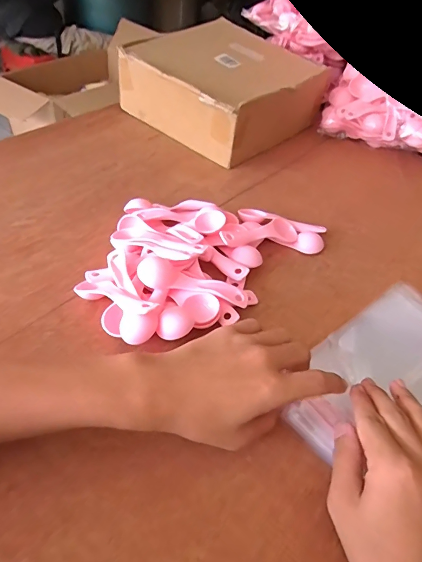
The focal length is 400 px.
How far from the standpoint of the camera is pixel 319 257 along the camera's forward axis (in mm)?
510

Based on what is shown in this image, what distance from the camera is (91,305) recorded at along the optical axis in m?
0.418

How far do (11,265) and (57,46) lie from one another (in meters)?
2.399

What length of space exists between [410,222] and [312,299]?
0.781 ft

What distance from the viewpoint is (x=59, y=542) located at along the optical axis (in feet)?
0.907

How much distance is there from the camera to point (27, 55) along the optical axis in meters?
2.331

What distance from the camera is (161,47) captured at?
28.40 inches

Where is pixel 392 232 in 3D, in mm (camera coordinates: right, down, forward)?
(253, -68, 564)

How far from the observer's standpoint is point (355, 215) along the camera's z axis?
58.9cm

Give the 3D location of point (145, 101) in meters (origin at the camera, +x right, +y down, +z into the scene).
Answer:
(-0.113, -0.311, 0.699)

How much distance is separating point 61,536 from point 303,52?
35.23 inches

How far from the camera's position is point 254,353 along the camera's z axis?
298 mm

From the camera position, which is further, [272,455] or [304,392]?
[272,455]

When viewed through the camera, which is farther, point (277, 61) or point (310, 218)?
point (277, 61)

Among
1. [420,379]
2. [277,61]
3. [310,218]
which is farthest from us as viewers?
[277,61]

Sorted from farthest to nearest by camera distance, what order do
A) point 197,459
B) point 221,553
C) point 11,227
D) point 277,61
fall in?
point 277,61, point 11,227, point 197,459, point 221,553

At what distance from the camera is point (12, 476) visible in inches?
11.83

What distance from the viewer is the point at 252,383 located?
0.950ft

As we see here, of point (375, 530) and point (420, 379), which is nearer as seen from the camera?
point (375, 530)

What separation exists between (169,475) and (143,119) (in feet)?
2.011

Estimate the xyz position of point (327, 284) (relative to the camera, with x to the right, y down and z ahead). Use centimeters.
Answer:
(13.9, 0.4, 48.1)

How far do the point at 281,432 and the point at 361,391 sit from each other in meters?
0.074

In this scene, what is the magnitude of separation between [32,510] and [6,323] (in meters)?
0.177
